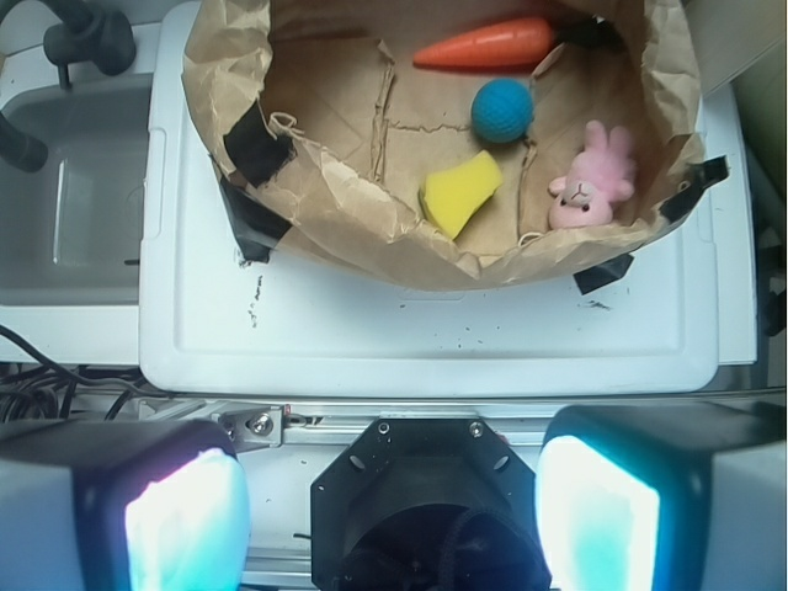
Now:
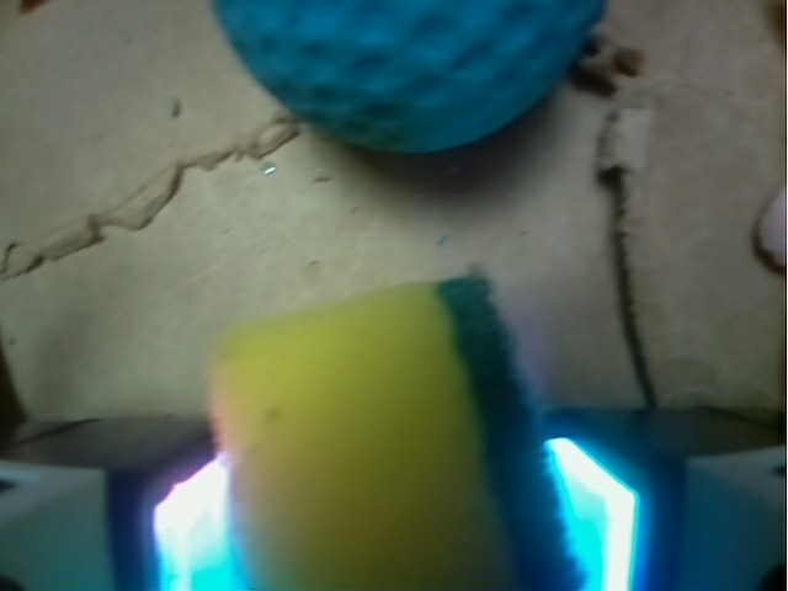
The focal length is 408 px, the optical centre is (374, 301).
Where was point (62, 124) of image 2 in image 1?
[418, 103]
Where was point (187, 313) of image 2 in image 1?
[430, 153]
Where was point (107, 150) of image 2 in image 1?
[427, 114]
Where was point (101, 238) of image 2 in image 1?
[418, 130]
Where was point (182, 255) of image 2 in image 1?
[434, 142]
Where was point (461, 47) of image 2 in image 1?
[502, 127]
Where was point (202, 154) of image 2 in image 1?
[447, 124]
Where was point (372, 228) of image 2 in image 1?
[474, 153]
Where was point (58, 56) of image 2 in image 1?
[422, 87]
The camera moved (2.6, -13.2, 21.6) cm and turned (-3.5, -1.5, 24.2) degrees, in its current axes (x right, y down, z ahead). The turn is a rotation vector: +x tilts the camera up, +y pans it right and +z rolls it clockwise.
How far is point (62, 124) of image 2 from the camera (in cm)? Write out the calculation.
Same point in image 1: (418, 103)
Lens distortion: too large to triangulate
Depth ≈ 6.2 cm
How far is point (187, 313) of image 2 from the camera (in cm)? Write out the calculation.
Same point in image 1: (430, 153)
Lens distortion: small
Without the rotation = (430, 153) rotated by (3.5, 1.5, -24.2) degrees = (369, 112)
Shift in y = 112 - 313 = -201 px
Pixels from centre = 112 - 301 = -189 px
Depth = (focal length * move down - pixels from centre * move ahead) / shift = (408 * (-13.2) - (-189) * 21.6) / (-201) = (-5385.6 - (-4082.4)) / (-201) = -1303.2 / (-201) = 6.5 cm
